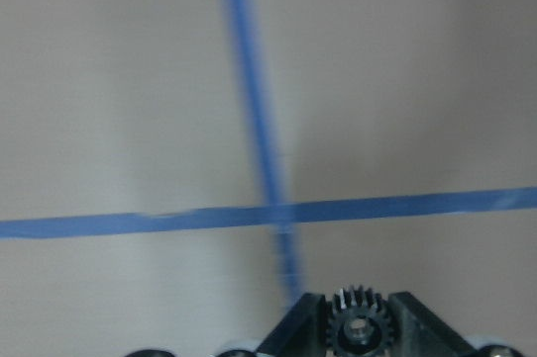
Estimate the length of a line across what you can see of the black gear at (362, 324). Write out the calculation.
Real size ~ 1.9 cm
Edges: (328, 324), (391, 324)
Apparent size = 391 - 328 = 63 px
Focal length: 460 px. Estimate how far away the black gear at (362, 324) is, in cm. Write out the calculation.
Depth = focal length * real size / apparent size = 460 * 1.9 / 63 = 13.9 cm
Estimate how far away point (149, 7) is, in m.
0.195
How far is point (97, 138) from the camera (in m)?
0.208
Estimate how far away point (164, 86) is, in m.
0.202
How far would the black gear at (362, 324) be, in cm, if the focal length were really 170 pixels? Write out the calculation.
Depth = focal length * real size / apparent size = 170 * 1.9 / 63 = 5.1 cm
